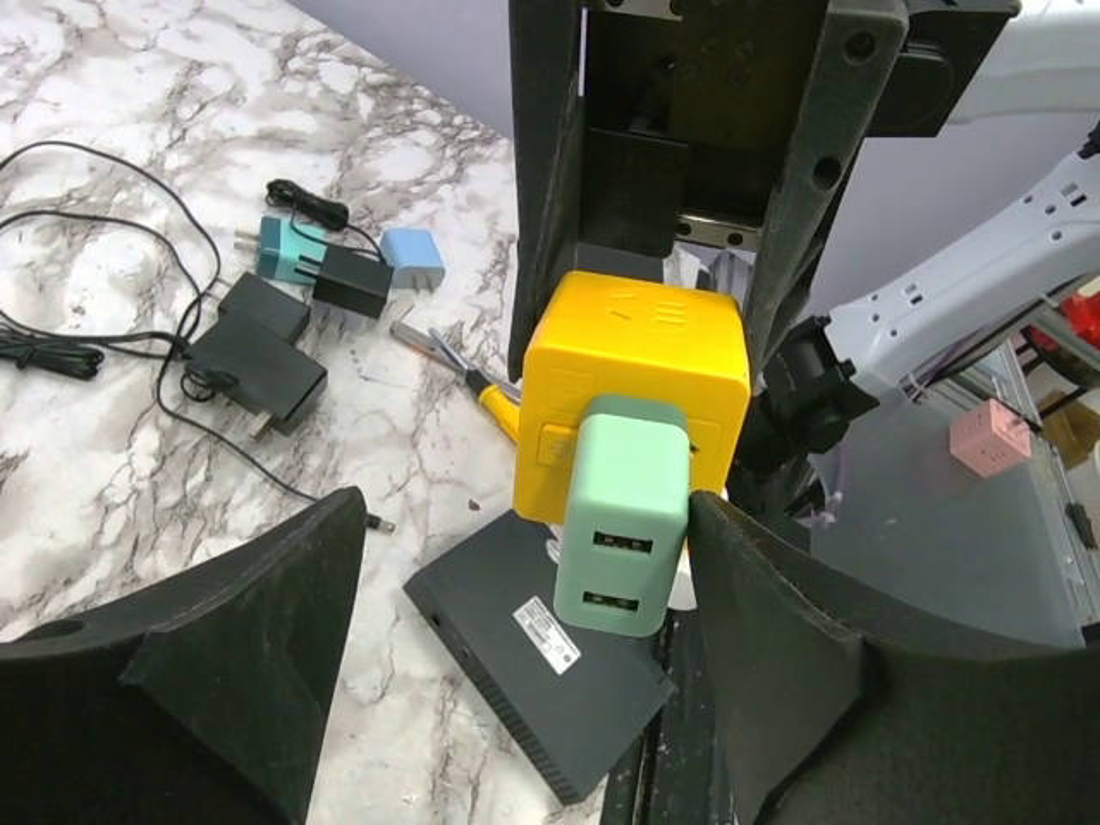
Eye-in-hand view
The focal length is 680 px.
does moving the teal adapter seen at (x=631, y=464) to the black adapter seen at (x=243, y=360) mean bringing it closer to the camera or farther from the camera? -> farther
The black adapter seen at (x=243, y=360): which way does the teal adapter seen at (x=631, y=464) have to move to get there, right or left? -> left
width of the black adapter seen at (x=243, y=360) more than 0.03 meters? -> yes
